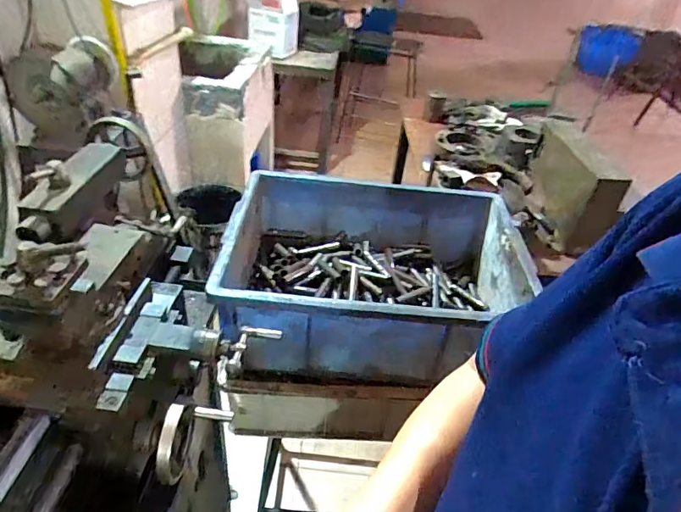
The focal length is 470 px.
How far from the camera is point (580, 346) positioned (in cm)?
24.0

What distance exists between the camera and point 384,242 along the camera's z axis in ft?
3.144

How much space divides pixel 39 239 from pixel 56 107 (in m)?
0.654

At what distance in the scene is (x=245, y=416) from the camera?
2.743 feet

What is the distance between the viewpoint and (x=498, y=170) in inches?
42.96

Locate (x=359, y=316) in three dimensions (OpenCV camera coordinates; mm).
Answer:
(26, 83, 647)

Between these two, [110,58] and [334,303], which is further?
[110,58]

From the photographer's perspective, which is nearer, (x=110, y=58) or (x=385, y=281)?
(x=385, y=281)

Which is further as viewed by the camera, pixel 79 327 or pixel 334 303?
pixel 334 303

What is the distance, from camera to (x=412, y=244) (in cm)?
96.3

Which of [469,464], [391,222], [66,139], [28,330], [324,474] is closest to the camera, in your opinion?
[469,464]

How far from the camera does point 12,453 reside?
0.464 meters

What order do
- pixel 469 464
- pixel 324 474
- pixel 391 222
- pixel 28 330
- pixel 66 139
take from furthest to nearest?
pixel 324 474
pixel 66 139
pixel 391 222
pixel 28 330
pixel 469 464

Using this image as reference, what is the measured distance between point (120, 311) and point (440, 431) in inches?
15.70

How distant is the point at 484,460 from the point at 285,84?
8.471 ft

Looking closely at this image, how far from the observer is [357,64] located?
8.858 ft

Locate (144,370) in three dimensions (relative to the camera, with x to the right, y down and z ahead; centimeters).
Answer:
(-22.3, 13.0, 53.7)

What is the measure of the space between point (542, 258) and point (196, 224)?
1147 millimetres

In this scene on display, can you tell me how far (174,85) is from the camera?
1668mm

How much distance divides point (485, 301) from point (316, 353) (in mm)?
345

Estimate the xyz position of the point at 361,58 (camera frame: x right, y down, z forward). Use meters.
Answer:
(0.119, -1.131, 2.715)

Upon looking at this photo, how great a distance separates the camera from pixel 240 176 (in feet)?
7.122

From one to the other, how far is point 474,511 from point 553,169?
117.0 cm
